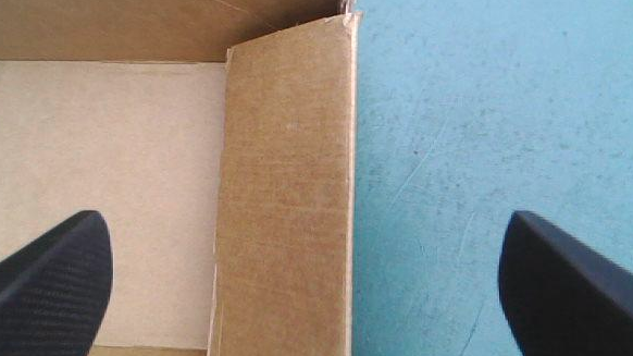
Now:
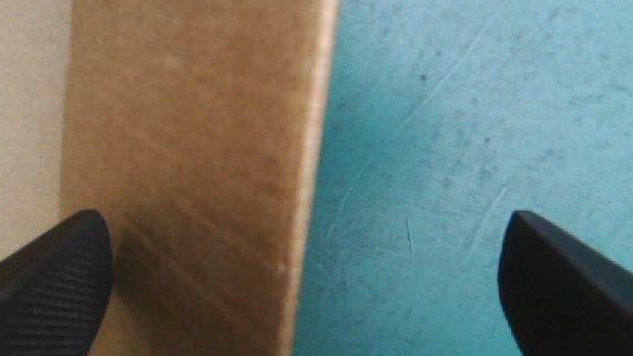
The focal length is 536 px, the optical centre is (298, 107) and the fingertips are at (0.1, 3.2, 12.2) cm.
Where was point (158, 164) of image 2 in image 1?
[286, 170]
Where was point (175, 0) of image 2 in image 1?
[290, 102]
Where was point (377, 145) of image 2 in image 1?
[395, 193]
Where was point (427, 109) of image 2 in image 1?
[421, 170]
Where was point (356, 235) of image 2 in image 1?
[389, 249]
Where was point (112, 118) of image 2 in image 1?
[257, 161]
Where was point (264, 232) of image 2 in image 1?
[338, 171]
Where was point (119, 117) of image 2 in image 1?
[261, 159]
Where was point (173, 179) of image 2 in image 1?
[295, 172]
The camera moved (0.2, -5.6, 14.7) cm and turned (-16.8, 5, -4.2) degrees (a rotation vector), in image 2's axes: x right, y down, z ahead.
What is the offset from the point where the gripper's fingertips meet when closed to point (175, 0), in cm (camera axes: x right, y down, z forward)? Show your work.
Match in image 1: (290, 102)
Lens distortion: small
With the camera's turn undone = (290, 102) rotated by (16.8, -5, 4.2) degrees = (248, -63)
Disparity in x = 248 - 175 = 73 px
Pixels from centre = 248 - 298 = -50 px
Depth = (focal length * move right - pixels from centre * move ahead) / disparity = (536 * 0.2 - (-50) * 14.7) / 73 = (107.2 - (-735)) / 73 = 842.2 / 73 = 11.5 cm
Right of the camera = (x - centre x) * depth / focal length = (175 - 298) * 11.5 / 536 = -2.6 cm
Down from the camera = (y - centre y) * depth / focal length = (0 - 107) * 11.5 / 536 = -2.3 cm
Offset = (right, down, depth) - fingertips = (-2.6, -2.3, 11.5) - (0.1, 3.2, 12.2) = (-2.7, -5.5, -0.7) cm
Is that point where the fingertips would close? no
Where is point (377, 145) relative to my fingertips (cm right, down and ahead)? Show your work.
Match in image 1: (395, 193)
Lens distortion: small
With the camera's turn undone = (395, 193) rotated by (16.8, -5, 4.2) degrees = (346, 40)
Disparity in y = 40 - 145 = -105 px
Pixels from centre = 40 - 107 = -67 px
Depth = (focal length * move down - pixels from centre * move ahead) / disparity = (536 * (-5.6) - (-67) * 14.7) / (-105) = (-3001.6 - (-984.9)) / (-105) = -2016.7 / (-105) = 19.2 cm
Right of the camera = (x - centre x) * depth / focal length = (377 - 298) * 19.2 / 536 = 2.8 cm
Down from the camera = (y - centre y) * depth / focal length = (145 - 107) * 19.2 / 536 = 1.4 cm
Offset = (right, down, depth) - fingertips = (2.8, 1.4, 19.2) - (0.1, 3.2, 12.2) = (2.7, -1.8, 7.0) cm
Is that point where the fingertips would close? no
